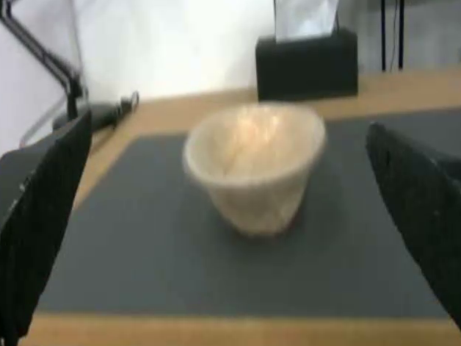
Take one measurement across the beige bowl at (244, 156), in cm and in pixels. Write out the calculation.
Physical size ~ 13.9 cm
Opposite edges: (190, 133), (306, 183)
Size in pixels = sqrt((306 - 190)**2 + (183 - 133)**2) = 126 px
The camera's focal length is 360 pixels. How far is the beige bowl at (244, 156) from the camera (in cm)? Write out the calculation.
Distance from the camera = focal length * physical size / size in pixels = 360 * 13.9 / 126 = 39.7 cm
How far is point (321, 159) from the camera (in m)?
0.491
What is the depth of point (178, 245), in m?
0.383
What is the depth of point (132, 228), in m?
0.425
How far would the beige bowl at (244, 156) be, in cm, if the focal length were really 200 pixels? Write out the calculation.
Distance from the camera = focal length * physical size / size in pixels = 200 * 13.9 / 126 = 22.1 cm
